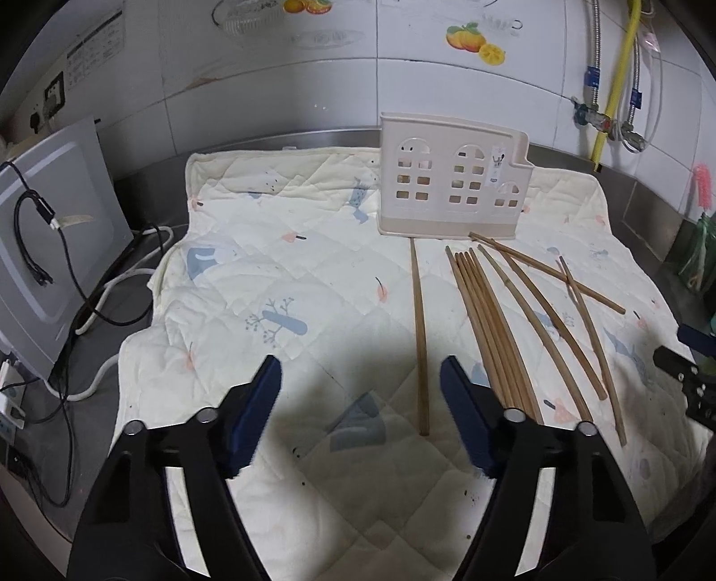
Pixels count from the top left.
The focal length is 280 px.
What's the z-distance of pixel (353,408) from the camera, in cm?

Roughly 18.1 centimeters.

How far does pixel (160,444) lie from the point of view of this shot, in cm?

Roughly 5.6 centimeters.

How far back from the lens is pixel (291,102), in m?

Roughly 0.322 meters.

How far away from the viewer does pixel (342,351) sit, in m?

Roughly 0.218 meters.

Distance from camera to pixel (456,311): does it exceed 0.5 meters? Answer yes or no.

No.

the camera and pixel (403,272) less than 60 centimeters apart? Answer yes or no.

Yes.

